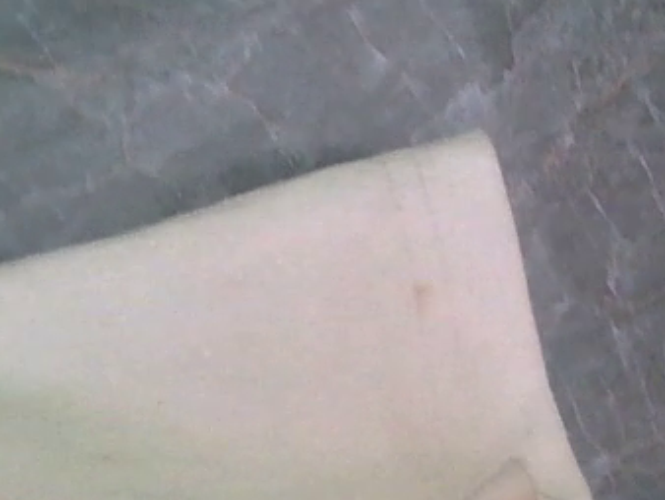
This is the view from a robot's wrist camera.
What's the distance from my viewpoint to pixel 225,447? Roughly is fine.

17 cm

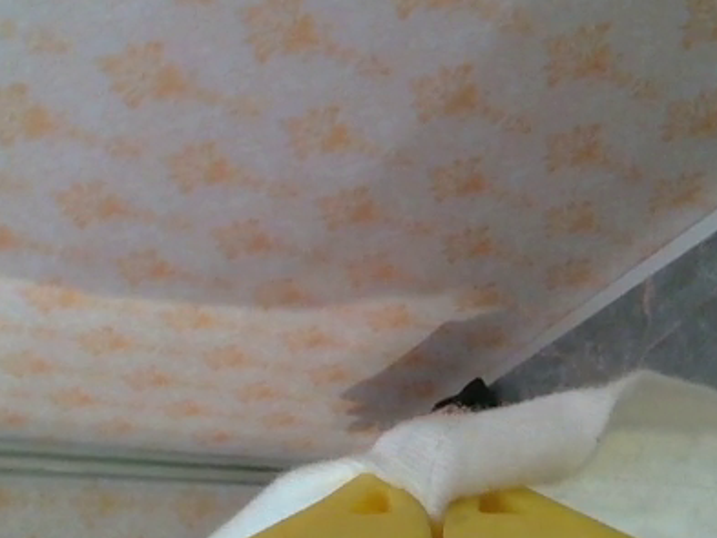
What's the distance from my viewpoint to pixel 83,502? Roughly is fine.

95 cm

